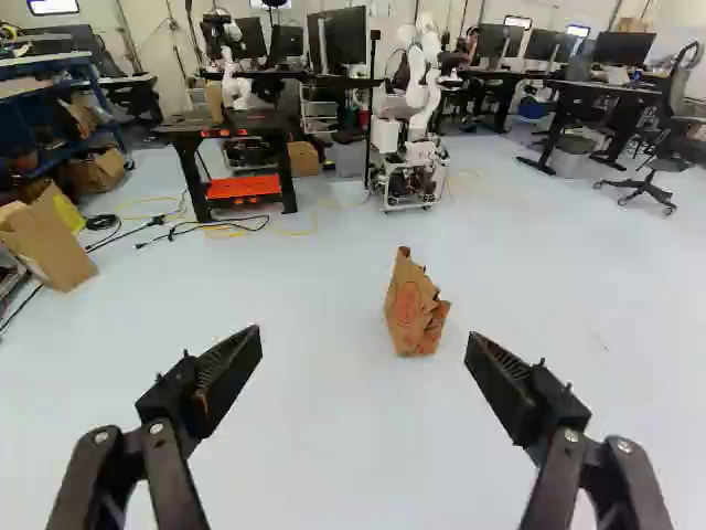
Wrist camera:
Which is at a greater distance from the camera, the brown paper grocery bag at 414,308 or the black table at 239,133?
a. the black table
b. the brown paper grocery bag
a.
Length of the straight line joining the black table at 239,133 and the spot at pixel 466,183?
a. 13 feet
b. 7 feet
b.
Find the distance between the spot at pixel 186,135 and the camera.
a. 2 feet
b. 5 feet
b.
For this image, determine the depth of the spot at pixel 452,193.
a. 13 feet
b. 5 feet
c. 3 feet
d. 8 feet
d.
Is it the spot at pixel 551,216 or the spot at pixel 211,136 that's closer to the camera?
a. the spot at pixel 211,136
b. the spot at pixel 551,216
a.
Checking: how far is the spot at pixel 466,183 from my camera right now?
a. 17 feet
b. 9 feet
b.
